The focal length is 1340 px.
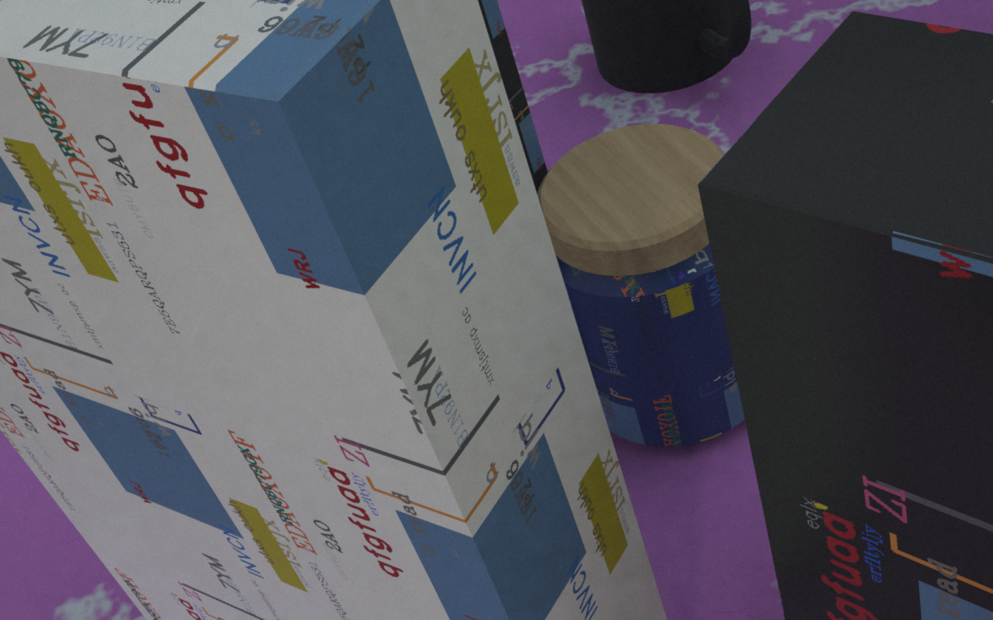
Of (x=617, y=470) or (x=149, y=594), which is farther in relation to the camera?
(x=149, y=594)

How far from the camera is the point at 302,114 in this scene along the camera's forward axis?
0.710ft

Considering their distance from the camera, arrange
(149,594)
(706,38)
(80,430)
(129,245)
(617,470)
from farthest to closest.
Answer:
(706,38), (149,594), (80,430), (617,470), (129,245)

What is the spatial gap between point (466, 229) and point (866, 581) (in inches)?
6.42

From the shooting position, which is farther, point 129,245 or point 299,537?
point 299,537

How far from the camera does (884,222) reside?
0.858ft

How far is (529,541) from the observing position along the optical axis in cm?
30.9

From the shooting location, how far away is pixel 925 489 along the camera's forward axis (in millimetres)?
308

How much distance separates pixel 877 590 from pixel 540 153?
20.7cm

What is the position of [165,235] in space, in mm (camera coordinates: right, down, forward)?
(-65, -15, 264)

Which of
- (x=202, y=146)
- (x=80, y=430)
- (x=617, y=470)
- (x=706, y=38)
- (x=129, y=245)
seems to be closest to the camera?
(x=202, y=146)

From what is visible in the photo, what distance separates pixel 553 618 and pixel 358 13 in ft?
0.55

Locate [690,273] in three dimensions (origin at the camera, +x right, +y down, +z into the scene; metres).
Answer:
(0.063, -0.012, 0.436)

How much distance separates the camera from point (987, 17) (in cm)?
63.5

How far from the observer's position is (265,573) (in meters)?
0.38

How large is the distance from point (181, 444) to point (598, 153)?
7.51 inches

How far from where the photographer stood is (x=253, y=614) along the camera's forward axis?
41.3cm

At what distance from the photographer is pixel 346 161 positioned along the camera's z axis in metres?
0.23

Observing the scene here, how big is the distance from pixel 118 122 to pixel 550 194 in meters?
0.23

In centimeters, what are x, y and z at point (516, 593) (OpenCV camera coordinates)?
(0.5, 6.6, 30.9)

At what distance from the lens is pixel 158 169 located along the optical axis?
247 millimetres

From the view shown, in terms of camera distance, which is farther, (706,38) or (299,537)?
(706,38)

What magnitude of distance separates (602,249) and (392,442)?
0.17m
